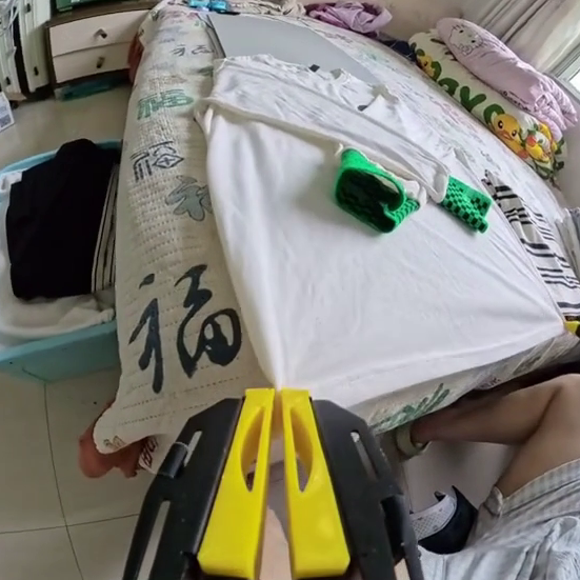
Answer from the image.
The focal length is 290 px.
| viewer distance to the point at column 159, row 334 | 31.0 cm |
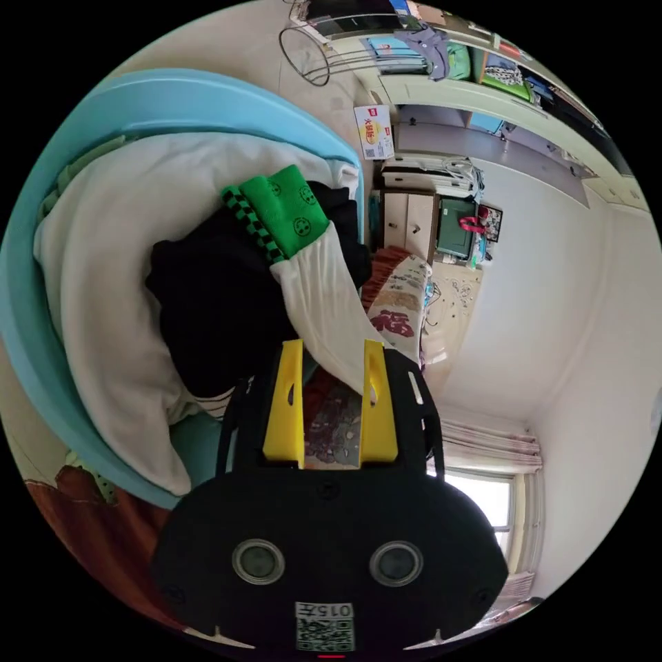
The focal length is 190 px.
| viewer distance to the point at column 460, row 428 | 286.0 cm |
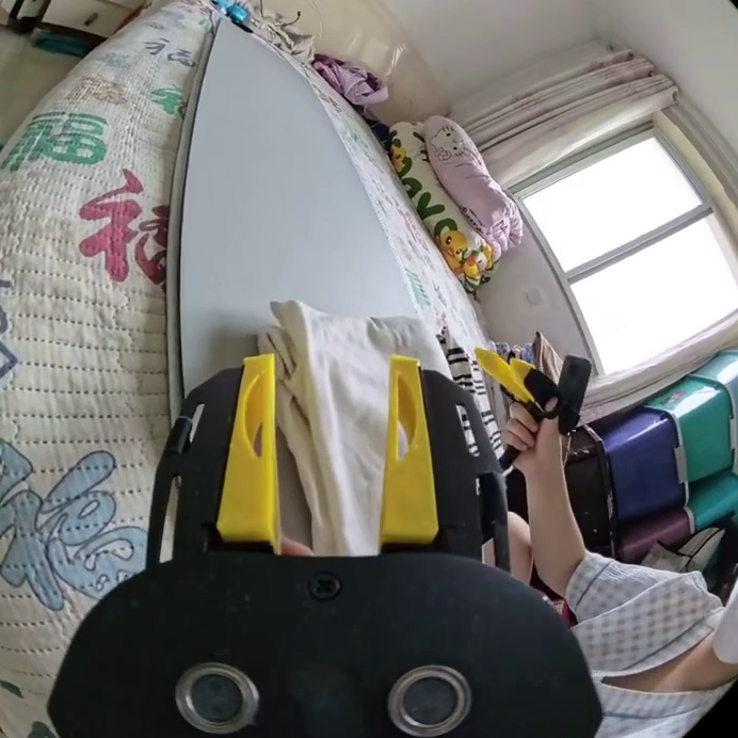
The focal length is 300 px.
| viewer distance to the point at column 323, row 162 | 70.1 cm |
